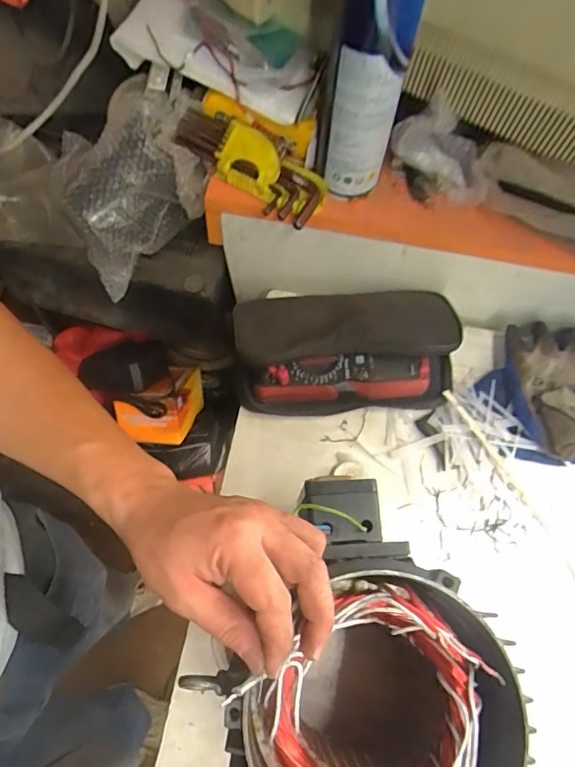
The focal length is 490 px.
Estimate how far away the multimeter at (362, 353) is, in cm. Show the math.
Edges: (236, 355), (461, 343)
Real size: about 24.2 cm
Size in the image = sqrt((461 - 236)^2 + (355 - 343)^2) = 225 px
Depth = focal length * real size / size in the image = 490 * 24.2 / 225 = 52.7 cm
